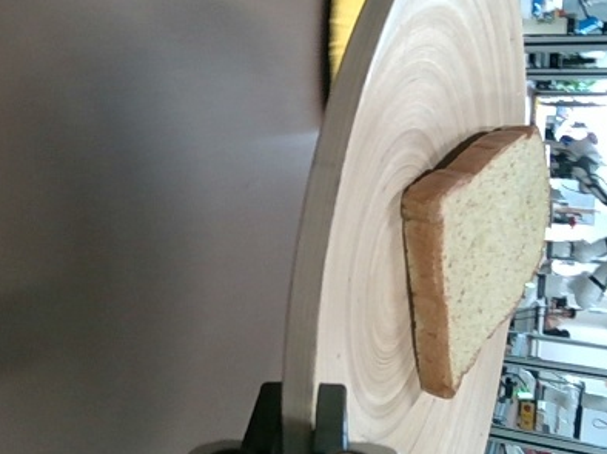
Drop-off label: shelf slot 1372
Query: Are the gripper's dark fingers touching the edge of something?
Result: Yes, a wooden board's edge.
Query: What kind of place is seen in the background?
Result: A cluttered indoor workspace.
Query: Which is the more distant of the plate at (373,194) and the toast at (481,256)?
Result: toast
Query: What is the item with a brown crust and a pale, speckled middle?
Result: It is a slice of bread.
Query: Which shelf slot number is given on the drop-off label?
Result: The label gives shelf slot 1372.
